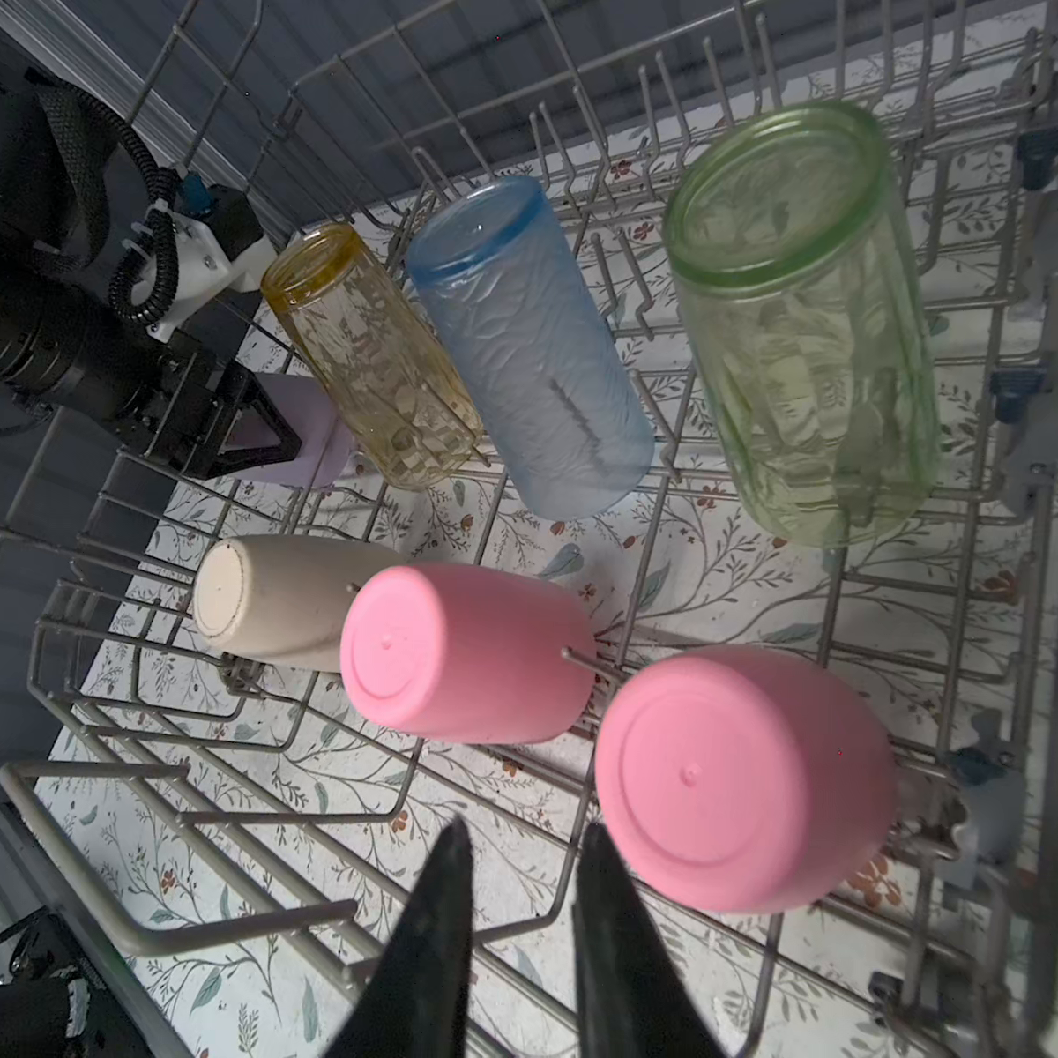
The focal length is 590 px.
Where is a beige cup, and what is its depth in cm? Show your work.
Pixel: (274, 585)
Edge pixels: (285, 663), (304, 535)
Size in pixels = sqrt((304 - 285)^2 + (663 - 535)^2) = 129 px
Real size: about 6.5 cm
Depth = focal length * real size / size in pixels = 590 * 6.5 / 129 = 29.7 cm
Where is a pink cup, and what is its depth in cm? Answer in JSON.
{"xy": [457, 670], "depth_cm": 21.1}
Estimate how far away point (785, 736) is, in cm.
14.3
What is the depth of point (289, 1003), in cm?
36.1
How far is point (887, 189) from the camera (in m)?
0.145
